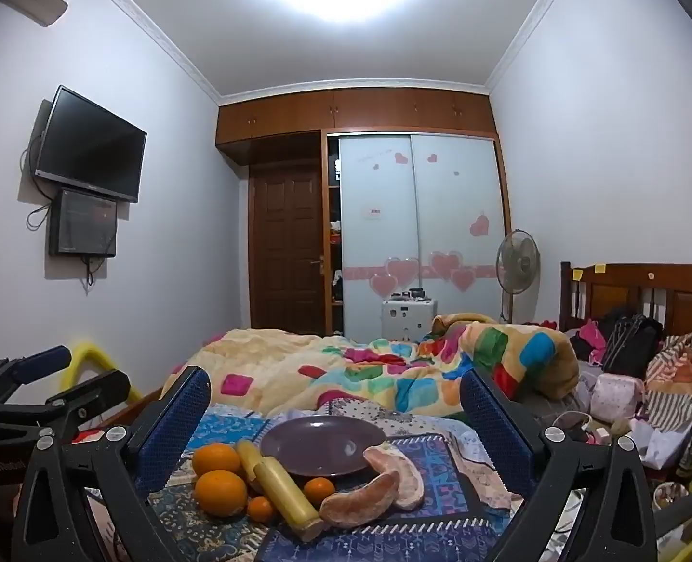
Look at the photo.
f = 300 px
> Please compute the straight-line distance between the empty purple plate near (323, 444) and the point at (395, 143). (in centimetres)
239.7 cm
> Please compute the straight-line distance between the point at (483, 355) and the point at (459, 344). (in centimetres)
15.3 cm
> Please compute the straight-line distance between the point at (229, 299) and the point at (259, 242). (in centimetres)
67.8 cm
> Please compute the straight-line distance between the point at (92, 275) and the point at (101, 360). (in centimetres)
42.1 cm
> The empty purple plate near (323, 444) — depth? (in centimetres)
42.6 cm
> Tell me the distance from the viewpoint to the point at (229, 299). (in centimetres)
274.3 cm
> Is the separation between the point at (101, 360) and the camera under 200 cm? Answer yes or no.
yes
